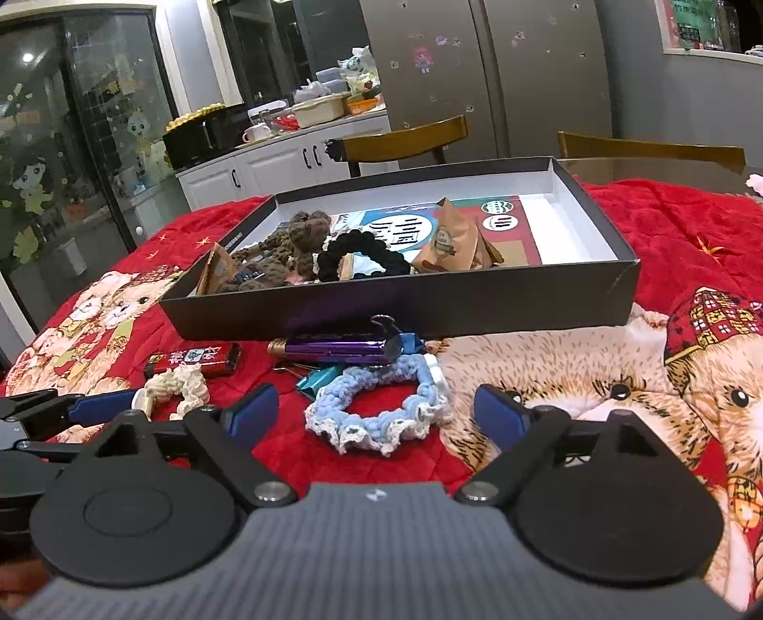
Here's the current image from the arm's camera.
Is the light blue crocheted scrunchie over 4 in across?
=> No.
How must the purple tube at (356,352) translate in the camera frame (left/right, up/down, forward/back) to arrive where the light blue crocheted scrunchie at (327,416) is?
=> Left 0.5 in, down 1.1 in, back 1.0 in.
